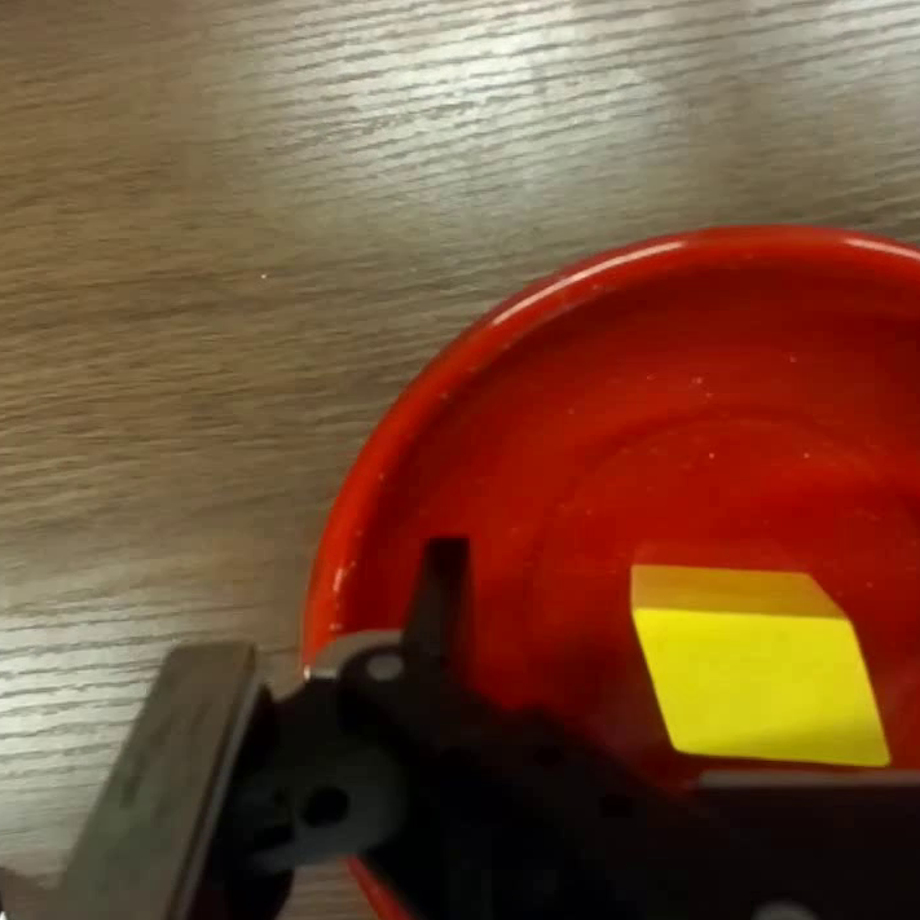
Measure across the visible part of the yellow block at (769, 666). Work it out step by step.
Actual size ≈ 3.9 cm
Opposite edges: (644, 661), (865, 671)
Size in pixels = √((865 − 644)² + (671 − 661)²) = 221 px
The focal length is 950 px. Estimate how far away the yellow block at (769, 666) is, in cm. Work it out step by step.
Depth = focal length × actual size / size in pixels = 950 × 3.9 / 221 = 16.8 cm
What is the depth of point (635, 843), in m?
0.079
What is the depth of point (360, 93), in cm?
21.2
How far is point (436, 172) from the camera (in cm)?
21.3
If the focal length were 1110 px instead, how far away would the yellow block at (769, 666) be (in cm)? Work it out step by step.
Depth = focal length × actual size / size in pixels = 1110 × 3.9 / 221 = 19.6 cm
